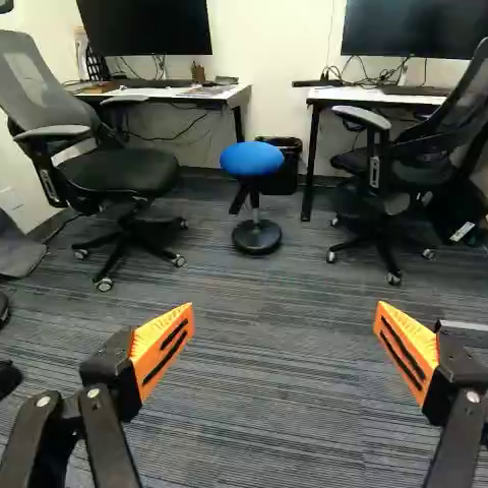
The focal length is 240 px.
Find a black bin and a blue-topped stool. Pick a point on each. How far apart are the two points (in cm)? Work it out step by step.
Black bin: at (282, 183), depth ≈ 199.3 cm
Blue-topped stool: at (250, 162), depth ≈ 110.3 cm
Difference in the image plane ≈ 23.0 cm
Depth difference = 199.3 - 110.3 = 89.0 cm
Straight-line distance = √(difference in the image plane² + depth difference²) = √(23.0² + 89.0²) = 91.9 cm
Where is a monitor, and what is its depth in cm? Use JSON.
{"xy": [381, 27], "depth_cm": 131.8}
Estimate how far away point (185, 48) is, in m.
1.50
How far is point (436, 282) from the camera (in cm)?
133.8
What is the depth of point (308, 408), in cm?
87.7
